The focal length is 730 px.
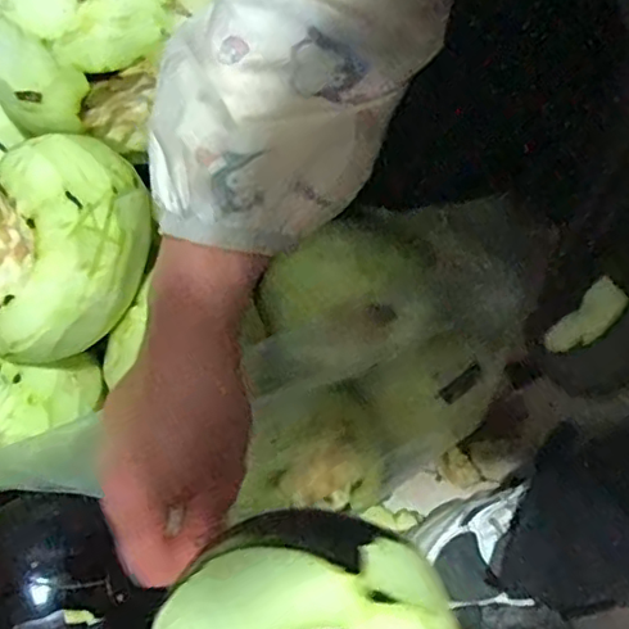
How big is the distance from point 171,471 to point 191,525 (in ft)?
0.086

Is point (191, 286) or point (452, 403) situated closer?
point (191, 286)

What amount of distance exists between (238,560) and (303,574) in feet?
0.071

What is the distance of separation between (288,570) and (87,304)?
246 mm

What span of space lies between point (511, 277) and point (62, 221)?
0.928ft

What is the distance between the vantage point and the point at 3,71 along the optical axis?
397 mm

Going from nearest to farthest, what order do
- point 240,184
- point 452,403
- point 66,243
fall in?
point 240,184 < point 66,243 < point 452,403

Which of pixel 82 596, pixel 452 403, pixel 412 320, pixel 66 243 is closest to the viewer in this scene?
pixel 66 243

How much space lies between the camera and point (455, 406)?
538 millimetres

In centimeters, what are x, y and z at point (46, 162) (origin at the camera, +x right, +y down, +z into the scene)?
(-14.3, -8.1, 38.2)

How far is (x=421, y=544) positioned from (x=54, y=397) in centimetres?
28.9

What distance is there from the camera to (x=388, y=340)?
0.480 meters

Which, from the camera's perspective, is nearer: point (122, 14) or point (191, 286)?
point (191, 286)

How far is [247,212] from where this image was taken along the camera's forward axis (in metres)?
0.298

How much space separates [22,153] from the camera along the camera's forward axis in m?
0.386

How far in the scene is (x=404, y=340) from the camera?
483mm

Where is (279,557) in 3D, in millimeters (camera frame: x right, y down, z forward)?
(-10, 67, 201)

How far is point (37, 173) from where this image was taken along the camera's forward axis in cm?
38.0

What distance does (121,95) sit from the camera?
41.8cm

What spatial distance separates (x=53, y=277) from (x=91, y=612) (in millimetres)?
198

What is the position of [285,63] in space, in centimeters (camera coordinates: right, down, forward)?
(-1.2, -10.5, 30.2)

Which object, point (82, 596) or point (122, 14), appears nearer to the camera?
point (122, 14)

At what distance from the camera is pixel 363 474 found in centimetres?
51.1
